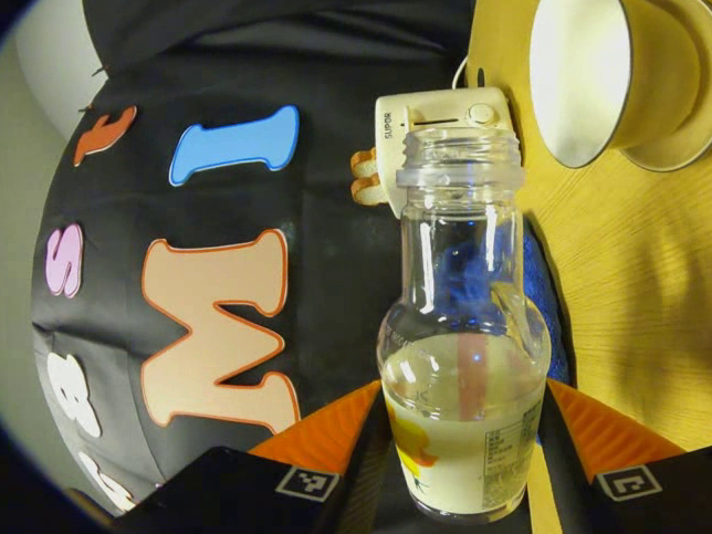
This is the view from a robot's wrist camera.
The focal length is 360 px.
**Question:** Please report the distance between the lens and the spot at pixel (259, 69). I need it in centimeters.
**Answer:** 65.2 cm

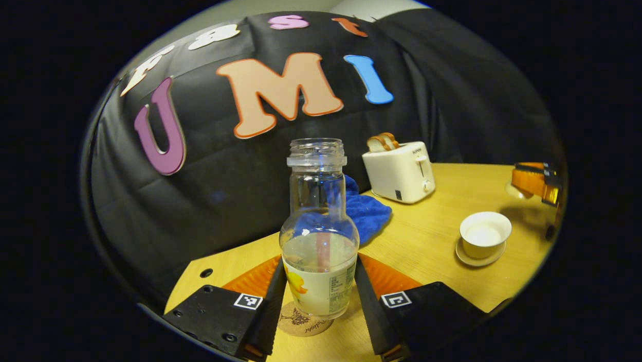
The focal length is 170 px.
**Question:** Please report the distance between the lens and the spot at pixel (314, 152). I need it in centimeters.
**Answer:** 9.5 cm

